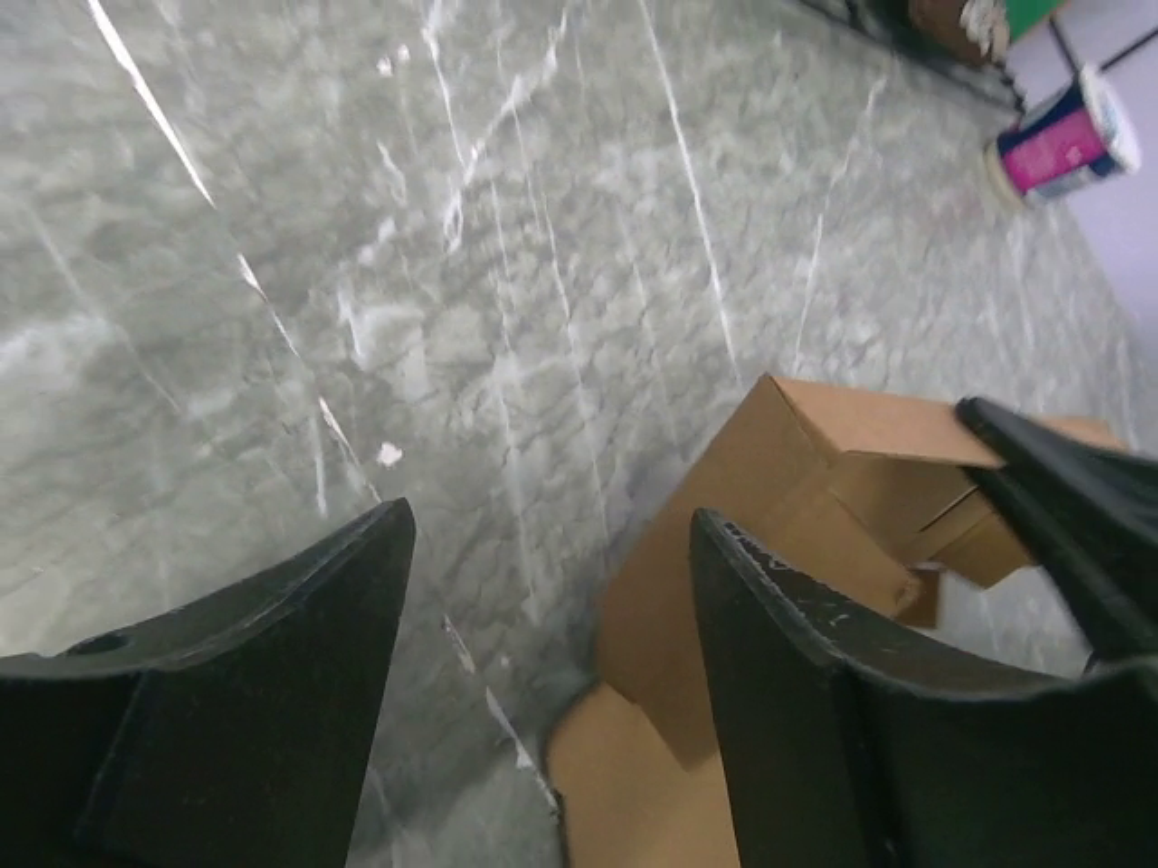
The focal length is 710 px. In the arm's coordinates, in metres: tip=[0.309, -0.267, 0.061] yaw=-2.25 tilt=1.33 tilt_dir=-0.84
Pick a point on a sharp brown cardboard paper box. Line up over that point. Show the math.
Sharp brown cardboard paper box: pixel (634, 740)
Spot straight below the gripper: (457, 561)
Offset right in the image ≈ 0.050 m
Offset up in the image ≈ -0.043 m
Image right, in the arm's axes = (cos(yaw), sin(yaw)) = (cos(-2.25), sin(-2.25)) = (-0.628, -0.778)
Image up, in the arm's axes = (-sin(yaw), cos(yaw)) = (0.778, -0.628)
Move = offset right × image right + offset up × image up = 0.050 × (-0.628, -0.778) + (-0.043) × (0.778, -0.628) = (-0.065, -0.012) m
New position = tip + move = (0.309, -0.267) + (-0.065, -0.012) = (0.244, -0.279) m
Distance to move = √((-0.065)² + (-0.012)²) = 0.066 m
Lined up to begin with (within 0.02 m)? 0.066 ≥ 0.02, so no
